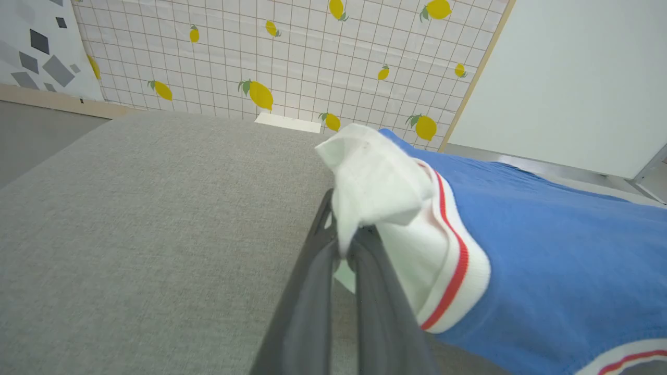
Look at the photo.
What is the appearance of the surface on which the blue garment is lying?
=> A flat, grey, finely textured surface
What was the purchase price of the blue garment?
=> The price of the garment cannot be determined from the photo.
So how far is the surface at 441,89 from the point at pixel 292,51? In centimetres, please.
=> Approx. 49.8 cm.
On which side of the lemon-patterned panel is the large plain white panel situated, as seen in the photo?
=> Right
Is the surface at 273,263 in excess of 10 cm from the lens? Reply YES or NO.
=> YES.
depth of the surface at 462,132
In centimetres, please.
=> Approx. 112.6 cm.
